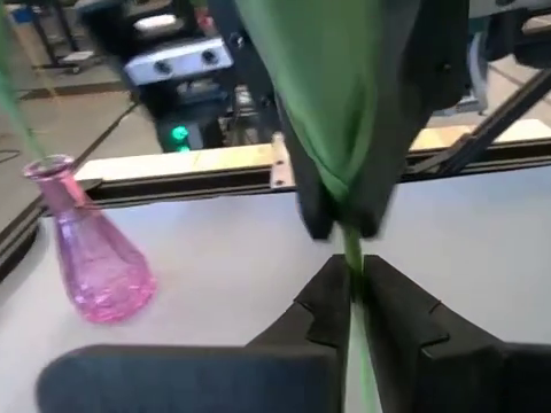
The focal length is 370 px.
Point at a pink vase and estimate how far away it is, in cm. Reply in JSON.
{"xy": [107, 274], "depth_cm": 31.6}
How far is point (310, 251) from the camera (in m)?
0.381
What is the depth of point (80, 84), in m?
4.170
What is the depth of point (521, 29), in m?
0.129
